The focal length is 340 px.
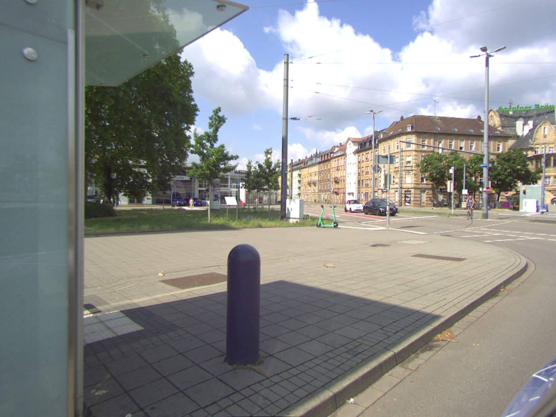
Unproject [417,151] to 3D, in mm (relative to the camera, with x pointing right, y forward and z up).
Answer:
(28950, 72843, 11380)

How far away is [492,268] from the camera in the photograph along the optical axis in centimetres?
764

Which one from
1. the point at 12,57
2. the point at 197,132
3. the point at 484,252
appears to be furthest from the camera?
the point at 197,132

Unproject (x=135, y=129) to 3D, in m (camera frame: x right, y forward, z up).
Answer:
(-11.55, 27.40, 6.16)

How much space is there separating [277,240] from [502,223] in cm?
1881

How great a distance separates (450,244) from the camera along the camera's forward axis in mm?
12438

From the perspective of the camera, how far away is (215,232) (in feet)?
44.6

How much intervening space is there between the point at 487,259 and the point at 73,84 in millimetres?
9693

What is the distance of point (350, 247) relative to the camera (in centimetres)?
1128

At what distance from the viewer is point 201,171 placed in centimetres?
1821

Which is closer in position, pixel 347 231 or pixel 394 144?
pixel 347 231

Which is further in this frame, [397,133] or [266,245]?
[397,133]

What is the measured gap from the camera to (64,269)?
6.77 meters

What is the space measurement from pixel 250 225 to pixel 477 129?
250 ft

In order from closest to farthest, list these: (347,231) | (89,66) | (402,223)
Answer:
(89,66), (347,231), (402,223)

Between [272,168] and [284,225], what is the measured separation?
487 inches

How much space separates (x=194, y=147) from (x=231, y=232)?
6295 mm

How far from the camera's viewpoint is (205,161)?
17.8 m

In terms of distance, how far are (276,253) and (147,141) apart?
1987cm

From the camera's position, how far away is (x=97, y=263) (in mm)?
7271

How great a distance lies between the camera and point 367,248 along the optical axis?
11042 millimetres

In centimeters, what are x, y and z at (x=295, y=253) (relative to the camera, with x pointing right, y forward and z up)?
(48, 987, -122)
